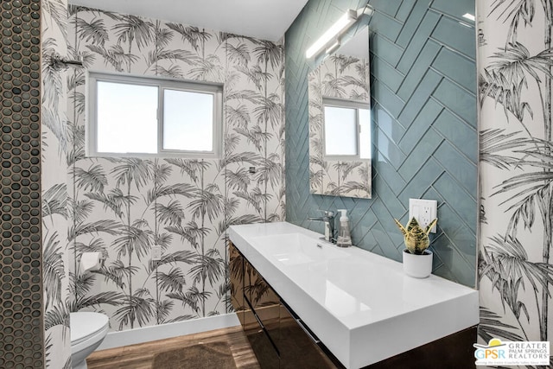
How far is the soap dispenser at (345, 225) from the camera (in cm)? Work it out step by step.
Edge pixels: (344, 209), (344, 247)
True span ≈ 21.9 cm
Span in pixels = 247 - 209 = 38 px
Focal length ≈ 270 px
Distance from the camera = focal length * true span / span in pixels = 270 * 21.9 / 38 = 155.6 cm
